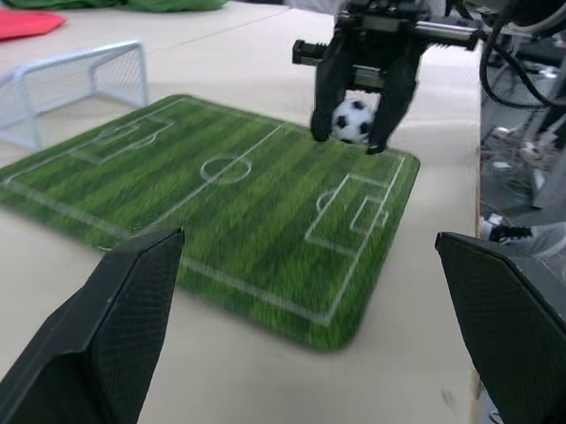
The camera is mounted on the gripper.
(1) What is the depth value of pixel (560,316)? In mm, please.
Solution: 61 millimetres
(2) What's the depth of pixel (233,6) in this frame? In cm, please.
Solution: 83.8 centimetres
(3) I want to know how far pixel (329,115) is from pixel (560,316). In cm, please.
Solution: 15.8 centimetres
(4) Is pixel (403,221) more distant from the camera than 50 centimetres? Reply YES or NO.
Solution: NO
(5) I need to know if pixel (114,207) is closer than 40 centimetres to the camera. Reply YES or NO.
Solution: YES
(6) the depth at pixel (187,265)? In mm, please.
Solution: 180 millimetres
